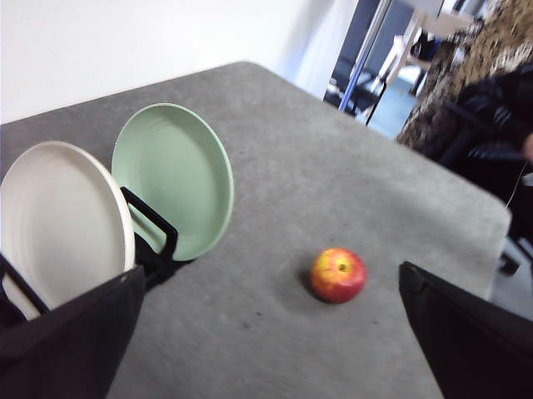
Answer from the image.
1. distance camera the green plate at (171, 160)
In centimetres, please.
50.2
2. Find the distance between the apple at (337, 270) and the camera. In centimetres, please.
49.9
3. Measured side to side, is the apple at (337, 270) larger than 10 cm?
nope
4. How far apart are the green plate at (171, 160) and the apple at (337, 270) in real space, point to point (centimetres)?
26.5
